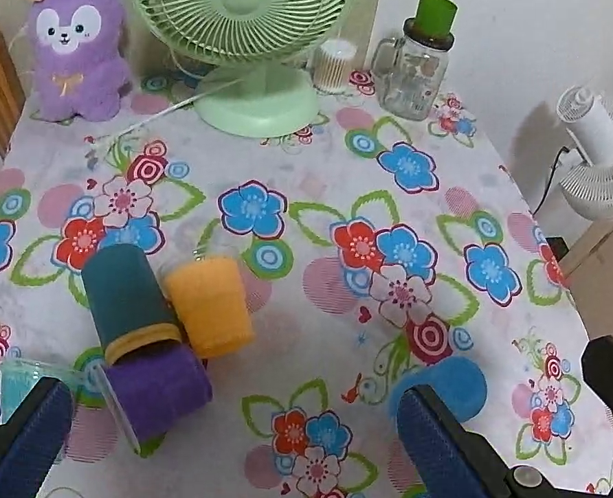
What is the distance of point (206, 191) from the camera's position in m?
0.469

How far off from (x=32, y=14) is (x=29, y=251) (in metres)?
0.320

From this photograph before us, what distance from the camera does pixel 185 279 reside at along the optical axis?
33.2 centimetres

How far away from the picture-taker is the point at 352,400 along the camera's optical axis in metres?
0.362

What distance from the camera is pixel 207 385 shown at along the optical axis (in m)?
0.304

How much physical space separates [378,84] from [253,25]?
306 mm

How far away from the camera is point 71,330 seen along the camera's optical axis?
34.9 cm

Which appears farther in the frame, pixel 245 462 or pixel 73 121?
pixel 73 121

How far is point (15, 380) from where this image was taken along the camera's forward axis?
25.6cm

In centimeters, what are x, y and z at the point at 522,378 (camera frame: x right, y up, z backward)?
(23.9, -13.4, -39.9)

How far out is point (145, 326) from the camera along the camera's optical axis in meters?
0.311

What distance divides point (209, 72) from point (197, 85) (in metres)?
0.030

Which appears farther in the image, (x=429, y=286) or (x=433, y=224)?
(x=433, y=224)

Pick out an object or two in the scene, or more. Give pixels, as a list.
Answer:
- cup (448, 390)

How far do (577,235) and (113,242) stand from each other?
1620mm

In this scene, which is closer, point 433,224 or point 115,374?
point 115,374

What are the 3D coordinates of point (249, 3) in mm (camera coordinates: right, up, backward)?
(-43, 223, -334)

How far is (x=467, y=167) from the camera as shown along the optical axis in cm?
56.9
